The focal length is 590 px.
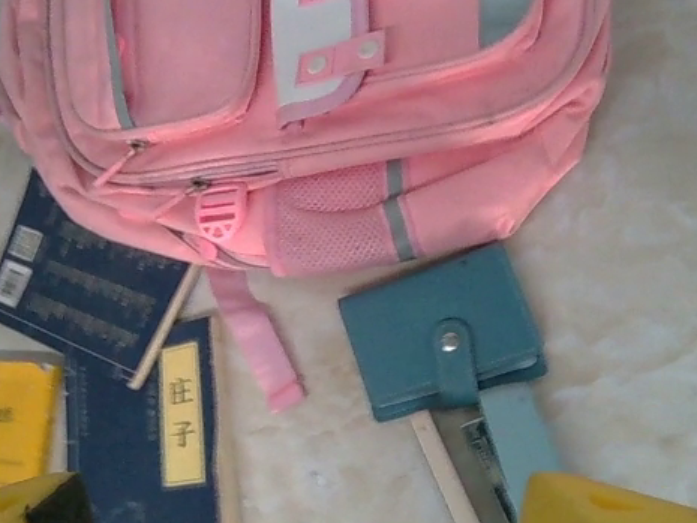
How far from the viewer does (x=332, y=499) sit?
0.353 m

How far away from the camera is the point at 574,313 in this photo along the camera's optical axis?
0.344 metres

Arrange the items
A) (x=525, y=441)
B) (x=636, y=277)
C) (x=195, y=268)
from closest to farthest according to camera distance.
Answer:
1. (x=525, y=441)
2. (x=636, y=277)
3. (x=195, y=268)

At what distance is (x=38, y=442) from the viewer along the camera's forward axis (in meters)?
0.406

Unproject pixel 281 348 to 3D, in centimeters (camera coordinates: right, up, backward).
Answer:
(-4.4, -5.7, -38.0)

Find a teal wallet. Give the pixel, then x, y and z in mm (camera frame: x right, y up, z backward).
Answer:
(444, 331), at (54, -41, -343)

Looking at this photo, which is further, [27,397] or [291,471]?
[27,397]

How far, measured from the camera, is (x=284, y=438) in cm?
37.2

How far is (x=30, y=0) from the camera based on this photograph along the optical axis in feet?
1.446

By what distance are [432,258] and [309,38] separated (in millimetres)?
155

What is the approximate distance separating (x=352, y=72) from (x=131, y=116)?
0.496 feet

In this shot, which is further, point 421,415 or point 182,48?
point 182,48

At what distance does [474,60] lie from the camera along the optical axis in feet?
1.062

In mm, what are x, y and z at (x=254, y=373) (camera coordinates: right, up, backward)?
(-62, -73, -380)

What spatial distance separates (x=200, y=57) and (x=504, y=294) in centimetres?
24.0

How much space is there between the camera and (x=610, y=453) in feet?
1.052

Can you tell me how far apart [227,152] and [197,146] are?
2.3 centimetres

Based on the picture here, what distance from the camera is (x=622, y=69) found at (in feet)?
1.227
